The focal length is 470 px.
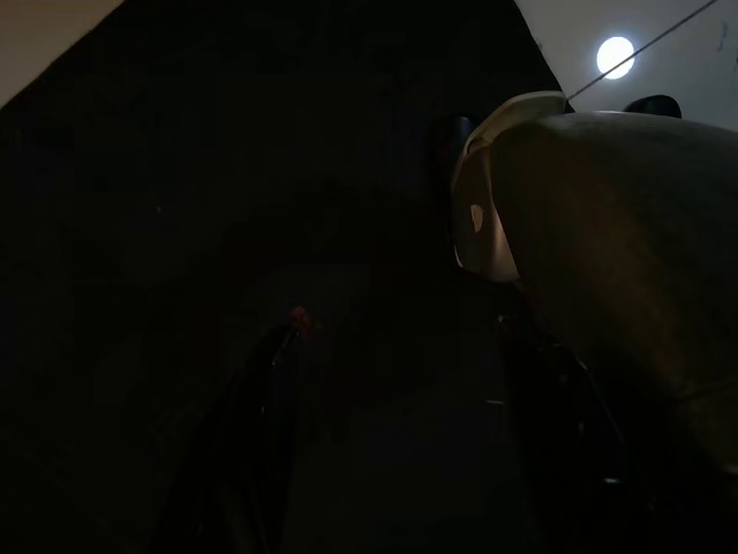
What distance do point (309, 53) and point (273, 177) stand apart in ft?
0.483

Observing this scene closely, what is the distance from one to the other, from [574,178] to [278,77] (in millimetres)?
493

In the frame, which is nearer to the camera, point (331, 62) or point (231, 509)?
point (231, 509)

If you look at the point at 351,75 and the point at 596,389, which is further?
the point at 351,75

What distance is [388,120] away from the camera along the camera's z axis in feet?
1.807

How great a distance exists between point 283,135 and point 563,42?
1.105 feet

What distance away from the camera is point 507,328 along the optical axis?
0.355 ft

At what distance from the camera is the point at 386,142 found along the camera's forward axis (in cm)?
55.5

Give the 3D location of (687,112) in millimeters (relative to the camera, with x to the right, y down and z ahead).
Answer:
(355, -183, 532)

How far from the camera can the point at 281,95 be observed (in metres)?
0.552

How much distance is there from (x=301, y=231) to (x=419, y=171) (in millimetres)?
159

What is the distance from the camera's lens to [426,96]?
1.789 feet

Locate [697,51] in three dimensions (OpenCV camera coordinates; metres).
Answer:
(0.356, -0.245, 0.520)

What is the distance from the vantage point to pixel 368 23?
53.4 cm

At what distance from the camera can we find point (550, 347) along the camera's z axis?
88 mm

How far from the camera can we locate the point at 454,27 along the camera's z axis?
1.745ft

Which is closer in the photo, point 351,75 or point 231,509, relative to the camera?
point 231,509

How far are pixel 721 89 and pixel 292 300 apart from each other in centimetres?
54.8

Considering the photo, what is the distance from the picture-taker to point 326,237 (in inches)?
22.60

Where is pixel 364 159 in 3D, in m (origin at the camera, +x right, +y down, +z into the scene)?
(-0.011, -0.135, 0.559)

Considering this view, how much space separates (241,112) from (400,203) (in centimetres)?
21.7
